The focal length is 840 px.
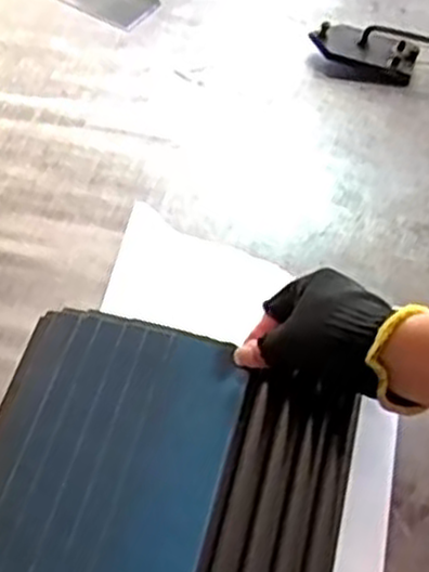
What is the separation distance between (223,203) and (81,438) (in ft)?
0.94

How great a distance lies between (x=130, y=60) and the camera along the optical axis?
2.910ft

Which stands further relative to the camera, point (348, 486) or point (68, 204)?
point (68, 204)

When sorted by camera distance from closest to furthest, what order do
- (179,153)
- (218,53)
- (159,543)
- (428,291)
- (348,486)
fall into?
(159,543)
(348,486)
(428,291)
(179,153)
(218,53)

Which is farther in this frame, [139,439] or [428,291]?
[428,291]

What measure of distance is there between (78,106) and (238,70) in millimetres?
180

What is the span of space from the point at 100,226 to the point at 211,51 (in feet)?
0.89

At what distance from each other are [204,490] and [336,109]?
0.44m

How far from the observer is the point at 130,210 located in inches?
30.02

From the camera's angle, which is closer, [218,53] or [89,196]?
[89,196]

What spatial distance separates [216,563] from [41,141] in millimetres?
441

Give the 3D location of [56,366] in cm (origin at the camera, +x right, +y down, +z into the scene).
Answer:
(-12.0, 6.2, 63.7)

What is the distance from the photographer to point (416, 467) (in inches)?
24.60

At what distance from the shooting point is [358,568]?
58.0cm

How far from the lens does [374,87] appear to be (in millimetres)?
878

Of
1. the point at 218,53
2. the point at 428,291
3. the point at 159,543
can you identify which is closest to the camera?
the point at 159,543

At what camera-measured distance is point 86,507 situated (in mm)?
563

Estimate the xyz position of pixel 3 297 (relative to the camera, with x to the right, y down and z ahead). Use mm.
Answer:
(-178, 10, 701)

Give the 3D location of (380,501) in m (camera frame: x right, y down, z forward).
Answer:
(0.114, 0.149, 0.606)

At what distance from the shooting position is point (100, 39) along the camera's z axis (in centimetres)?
90.7

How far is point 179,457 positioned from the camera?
591 mm

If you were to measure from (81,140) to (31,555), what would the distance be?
41.5cm

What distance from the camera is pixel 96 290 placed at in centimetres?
70.6
